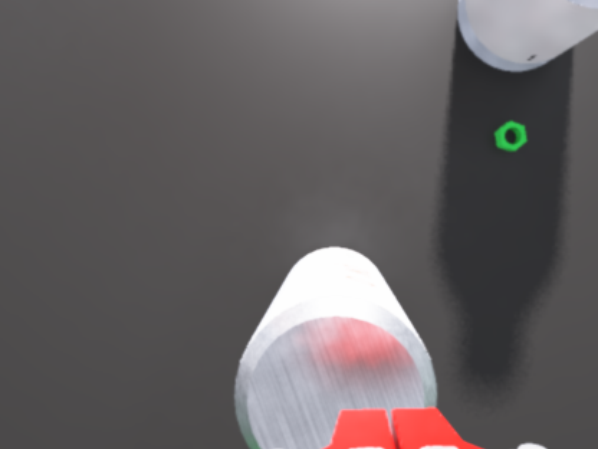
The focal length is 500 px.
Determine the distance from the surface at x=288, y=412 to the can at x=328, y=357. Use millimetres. Approximately 17 millimetres
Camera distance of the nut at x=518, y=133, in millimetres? Approximately 246 millimetres
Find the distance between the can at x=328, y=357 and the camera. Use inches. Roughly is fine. Approximately 5 inches
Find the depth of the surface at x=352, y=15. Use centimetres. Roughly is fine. Approximately 25 centimetres
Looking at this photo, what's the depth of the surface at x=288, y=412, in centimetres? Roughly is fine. Approximately 13 centimetres
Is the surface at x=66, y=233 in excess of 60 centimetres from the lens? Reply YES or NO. NO
